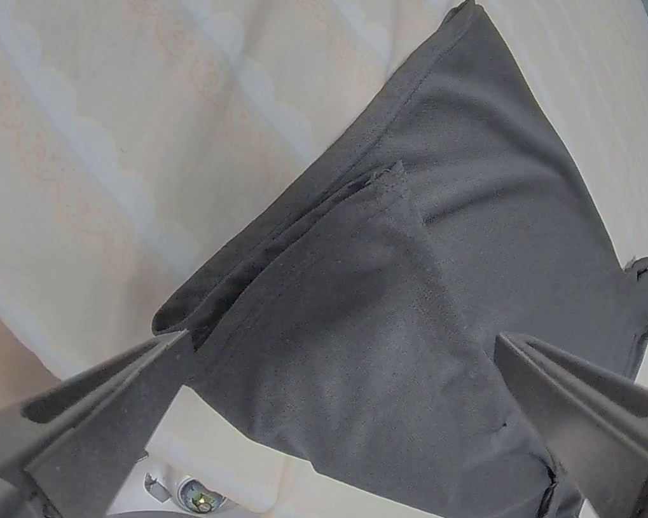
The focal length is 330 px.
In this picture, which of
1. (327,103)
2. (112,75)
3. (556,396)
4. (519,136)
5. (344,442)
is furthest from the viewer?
(519,136)

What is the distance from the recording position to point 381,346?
18.3 cm

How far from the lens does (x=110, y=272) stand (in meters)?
0.128

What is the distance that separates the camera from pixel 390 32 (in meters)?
0.169

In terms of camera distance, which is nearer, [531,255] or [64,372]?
[64,372]

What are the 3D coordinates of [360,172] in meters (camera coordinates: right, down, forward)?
(0.019, -0.044, 0.167)

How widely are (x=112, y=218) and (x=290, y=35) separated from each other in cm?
12.3

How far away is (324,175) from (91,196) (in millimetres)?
106

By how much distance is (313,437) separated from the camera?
0.571 feet

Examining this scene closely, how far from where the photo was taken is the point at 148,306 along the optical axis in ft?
0.449

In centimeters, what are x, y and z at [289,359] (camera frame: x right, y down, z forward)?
(-1.7, 4.9, 16.3)

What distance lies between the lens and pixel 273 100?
0.147m

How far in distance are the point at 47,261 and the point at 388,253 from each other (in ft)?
0.529

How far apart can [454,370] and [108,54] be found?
0.845ft

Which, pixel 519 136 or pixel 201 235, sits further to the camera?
pixel 519 136

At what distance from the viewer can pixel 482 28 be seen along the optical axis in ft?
0.594

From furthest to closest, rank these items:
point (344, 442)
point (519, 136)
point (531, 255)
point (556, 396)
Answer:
point (531, 255) > point (519, 136) > point (344, 442) > point (556, 396)

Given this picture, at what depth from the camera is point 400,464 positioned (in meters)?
0.205

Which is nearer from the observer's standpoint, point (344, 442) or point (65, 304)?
point (65, 304)

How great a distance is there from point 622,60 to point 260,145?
0.648 metres

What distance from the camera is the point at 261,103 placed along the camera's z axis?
0.144 m

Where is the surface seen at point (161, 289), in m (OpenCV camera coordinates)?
(-0.069, 0.015, 0.138)
